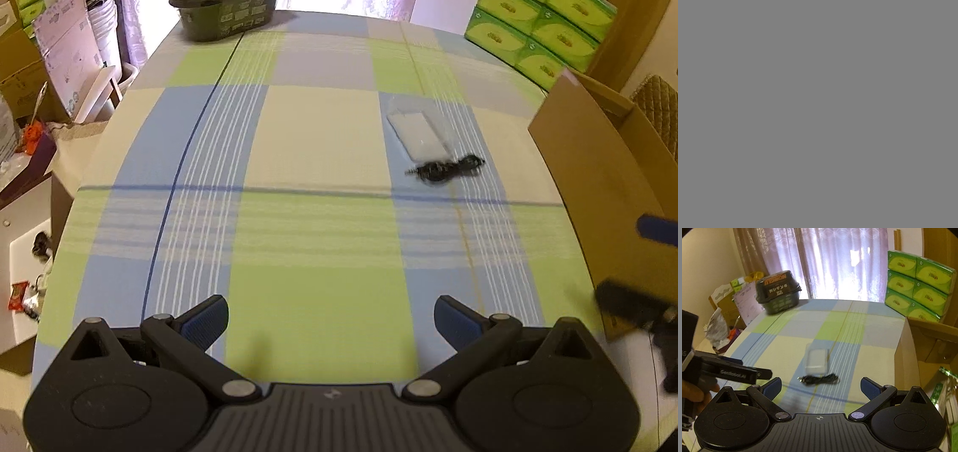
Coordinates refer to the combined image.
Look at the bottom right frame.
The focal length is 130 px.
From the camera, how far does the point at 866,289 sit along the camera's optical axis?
4.149 ft

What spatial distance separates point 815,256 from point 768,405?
4.806 ft

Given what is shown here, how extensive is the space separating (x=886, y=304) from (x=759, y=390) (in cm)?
57.2

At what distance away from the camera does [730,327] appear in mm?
1027

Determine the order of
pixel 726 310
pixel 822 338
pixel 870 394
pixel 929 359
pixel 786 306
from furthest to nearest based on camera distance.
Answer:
pixel 726 310 > pixel 786 306 > pixel 822 338 > pixel 929 359 > pixel 870 394

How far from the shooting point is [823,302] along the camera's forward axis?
0.579 metres

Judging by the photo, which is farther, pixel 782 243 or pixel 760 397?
pixel 782 243

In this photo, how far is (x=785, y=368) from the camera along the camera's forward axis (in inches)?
13.56

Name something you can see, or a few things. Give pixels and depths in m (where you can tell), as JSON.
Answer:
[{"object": "open brown cardboard box", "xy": [923, 352], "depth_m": 0.255}, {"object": "coiled black cable", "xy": [819, 380]}, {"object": "dark lidded plastic tub", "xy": [778, 293], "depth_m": 0.497}]

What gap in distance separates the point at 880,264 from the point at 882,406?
4.525 feet

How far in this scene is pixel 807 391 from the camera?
0.944ft

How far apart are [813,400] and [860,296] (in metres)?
1.381

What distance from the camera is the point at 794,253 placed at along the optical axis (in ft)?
3.614

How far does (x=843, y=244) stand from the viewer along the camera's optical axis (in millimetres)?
976

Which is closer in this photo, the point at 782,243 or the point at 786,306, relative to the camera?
the point at 786,306

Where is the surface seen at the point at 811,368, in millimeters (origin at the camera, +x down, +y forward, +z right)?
(54, 334, -22)

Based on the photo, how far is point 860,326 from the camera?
1.374 ft

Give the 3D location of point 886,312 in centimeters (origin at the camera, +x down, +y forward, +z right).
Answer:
(-13.8, 45.6, 26.8)
